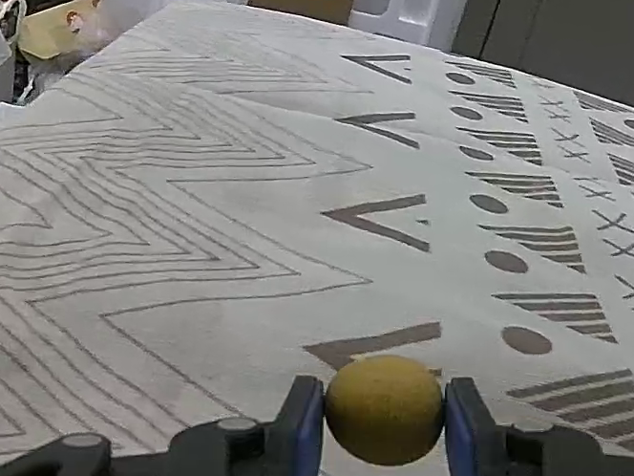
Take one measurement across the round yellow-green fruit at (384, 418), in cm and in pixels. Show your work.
Real size ≈ 2.3 cm
Edge pixels: (384, 355), (384, 465)
Apparent size = 465 − 355 = 110 px
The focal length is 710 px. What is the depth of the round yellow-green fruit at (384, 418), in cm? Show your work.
Depth = focal length × real size ÷ apparent size = 710 × 2.3 ÷ 110 = 14.8 cm
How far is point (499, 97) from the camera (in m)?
0.432
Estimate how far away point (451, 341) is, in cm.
23.3
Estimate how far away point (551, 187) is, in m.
0.349
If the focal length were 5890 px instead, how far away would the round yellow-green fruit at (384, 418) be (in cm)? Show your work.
Depth = focal length × real size ÷ apparent size = 5890 × 2.3 ÷ 110 = 123.2 cm
